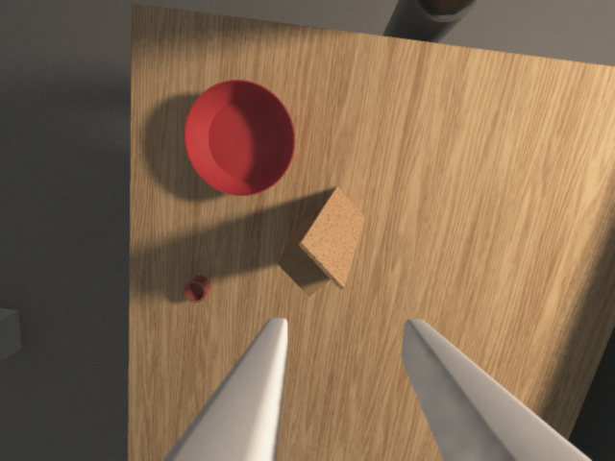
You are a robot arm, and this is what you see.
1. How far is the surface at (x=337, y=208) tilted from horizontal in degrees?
About 74°.
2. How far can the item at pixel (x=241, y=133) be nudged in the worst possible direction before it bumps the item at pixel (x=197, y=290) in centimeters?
About 15.2 cm.
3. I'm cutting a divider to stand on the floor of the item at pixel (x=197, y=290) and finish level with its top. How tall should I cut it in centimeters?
About 1.8 cm.
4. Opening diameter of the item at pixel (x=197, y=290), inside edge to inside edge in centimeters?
About 2.9 cm.
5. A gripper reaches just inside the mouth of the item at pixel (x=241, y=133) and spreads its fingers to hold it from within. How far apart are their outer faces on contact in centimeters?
About 14.3 cm.
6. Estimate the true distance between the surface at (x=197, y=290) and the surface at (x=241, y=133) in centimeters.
About 25.5 cm.
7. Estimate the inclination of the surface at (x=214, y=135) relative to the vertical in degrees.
About 90°.
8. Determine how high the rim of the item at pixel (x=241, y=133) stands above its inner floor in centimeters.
About 3.8 cm.
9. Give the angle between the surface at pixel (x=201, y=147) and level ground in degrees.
About 61°.
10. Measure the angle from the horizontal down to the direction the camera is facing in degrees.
About 76°.
